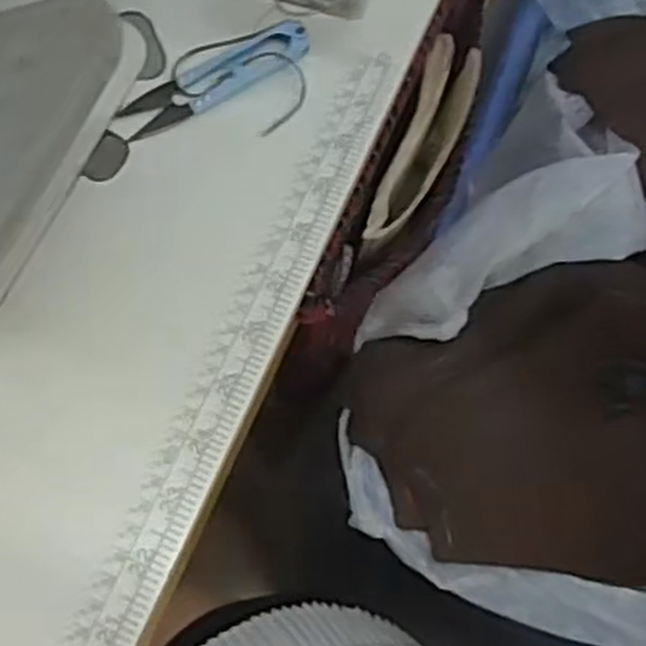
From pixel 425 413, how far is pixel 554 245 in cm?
12.1

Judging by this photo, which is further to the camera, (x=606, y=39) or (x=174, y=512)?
(x=606, y=39)

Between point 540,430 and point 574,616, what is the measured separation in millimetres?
101

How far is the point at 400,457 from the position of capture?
528 mm

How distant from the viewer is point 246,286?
0.385 meters

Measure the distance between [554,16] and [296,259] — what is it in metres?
0.389

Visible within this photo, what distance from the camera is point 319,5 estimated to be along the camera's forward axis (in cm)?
43.2

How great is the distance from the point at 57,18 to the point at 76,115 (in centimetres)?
3.5

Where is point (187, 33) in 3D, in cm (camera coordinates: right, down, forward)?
(-6.7, -14.4, 42.3)

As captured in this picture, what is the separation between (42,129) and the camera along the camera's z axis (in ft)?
0.951

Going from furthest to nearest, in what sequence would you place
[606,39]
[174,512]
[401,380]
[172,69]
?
[606,39], [401,380], [172,69], [174,512]

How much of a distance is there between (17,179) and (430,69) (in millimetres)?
283

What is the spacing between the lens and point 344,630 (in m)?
0.521

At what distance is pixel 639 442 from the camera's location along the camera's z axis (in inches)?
21.52

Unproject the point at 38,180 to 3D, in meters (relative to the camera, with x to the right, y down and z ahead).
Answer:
(-0.099, -0.050, 0.293)

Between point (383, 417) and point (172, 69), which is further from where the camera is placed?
point (383, 417)

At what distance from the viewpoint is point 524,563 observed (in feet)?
1.746

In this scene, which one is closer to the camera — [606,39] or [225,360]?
[225,360]

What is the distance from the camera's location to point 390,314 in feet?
1.742

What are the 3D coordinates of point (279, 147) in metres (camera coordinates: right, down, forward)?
(-0.021, -0.083, 0.408)

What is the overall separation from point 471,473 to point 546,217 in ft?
0.502

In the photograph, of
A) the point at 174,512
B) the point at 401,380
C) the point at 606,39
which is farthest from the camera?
the point at 606,39

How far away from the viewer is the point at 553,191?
1.706 ft
